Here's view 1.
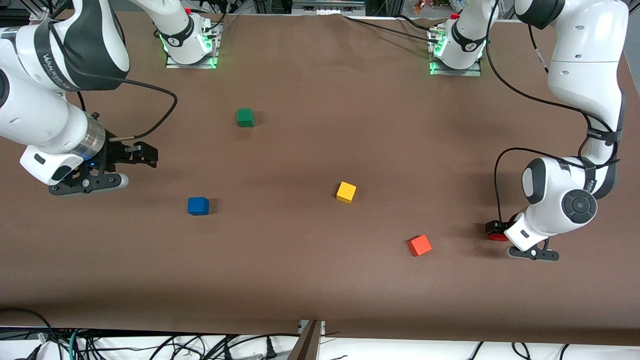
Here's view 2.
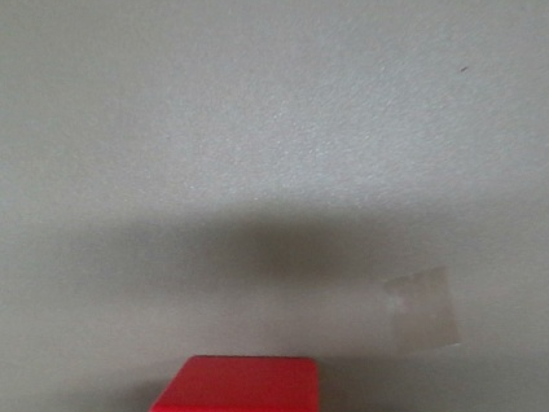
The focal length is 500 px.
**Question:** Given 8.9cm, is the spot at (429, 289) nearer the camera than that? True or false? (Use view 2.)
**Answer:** False.

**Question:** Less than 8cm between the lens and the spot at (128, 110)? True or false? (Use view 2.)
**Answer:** False.

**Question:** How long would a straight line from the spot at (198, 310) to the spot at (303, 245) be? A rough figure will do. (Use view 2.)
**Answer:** Approx. 5cm.

